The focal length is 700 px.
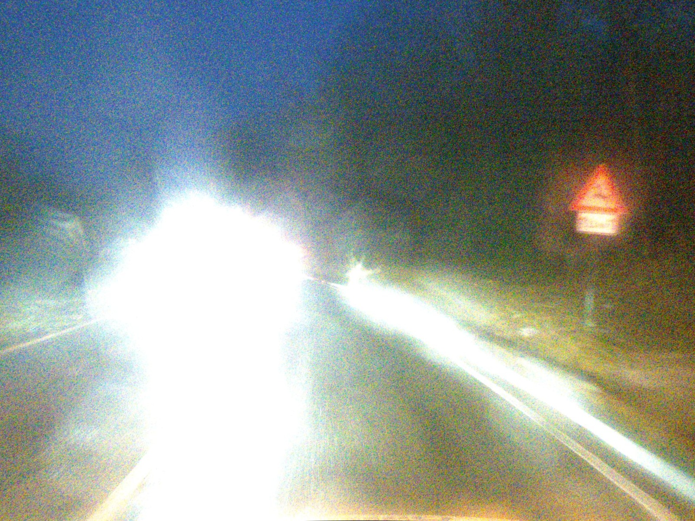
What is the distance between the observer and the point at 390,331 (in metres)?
15.3

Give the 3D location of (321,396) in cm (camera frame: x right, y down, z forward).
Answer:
(-29, 148, 802)

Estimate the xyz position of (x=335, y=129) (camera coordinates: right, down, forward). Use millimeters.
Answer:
(-739, -7588, 42505)

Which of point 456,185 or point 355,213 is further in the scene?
point 355,213

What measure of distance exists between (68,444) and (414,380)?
4.48 meters

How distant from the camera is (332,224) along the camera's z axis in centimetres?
6196

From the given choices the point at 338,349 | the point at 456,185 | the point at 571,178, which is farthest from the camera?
the point at 456,185

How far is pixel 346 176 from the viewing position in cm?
4800

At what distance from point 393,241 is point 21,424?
3641 centimetres

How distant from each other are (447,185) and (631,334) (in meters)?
19.5

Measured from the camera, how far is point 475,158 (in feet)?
102

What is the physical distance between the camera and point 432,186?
34469 mm

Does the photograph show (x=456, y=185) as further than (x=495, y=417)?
Yes

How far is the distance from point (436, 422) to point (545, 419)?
1098mm

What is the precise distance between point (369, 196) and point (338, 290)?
1712 cm

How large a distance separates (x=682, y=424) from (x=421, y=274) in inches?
828

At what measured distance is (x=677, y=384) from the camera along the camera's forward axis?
8.58 m

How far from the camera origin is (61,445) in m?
5.97

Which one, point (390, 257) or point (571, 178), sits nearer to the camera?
point (571, 178)

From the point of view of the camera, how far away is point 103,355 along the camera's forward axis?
11375 mm

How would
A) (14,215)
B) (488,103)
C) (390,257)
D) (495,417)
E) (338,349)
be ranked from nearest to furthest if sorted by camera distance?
(495,417), (338,349), (488,103), (390,257), (14,215)

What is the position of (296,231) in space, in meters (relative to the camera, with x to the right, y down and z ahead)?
(-5.66, -3.04, 77.88)

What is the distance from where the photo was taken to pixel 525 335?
13636 millimetres
